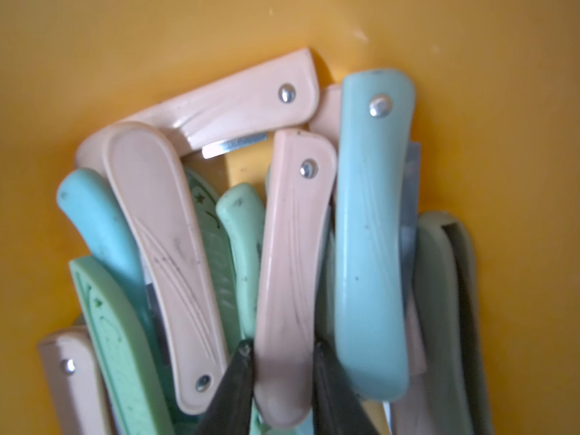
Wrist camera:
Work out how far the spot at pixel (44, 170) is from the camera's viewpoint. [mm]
83 millimeters

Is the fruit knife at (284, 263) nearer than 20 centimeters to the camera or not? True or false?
true

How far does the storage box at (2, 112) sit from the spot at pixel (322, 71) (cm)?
9.7 centimeters

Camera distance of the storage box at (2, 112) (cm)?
6.5 centimeters

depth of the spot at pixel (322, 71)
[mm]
84 millimeters

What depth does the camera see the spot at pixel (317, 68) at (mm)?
84 millimeters

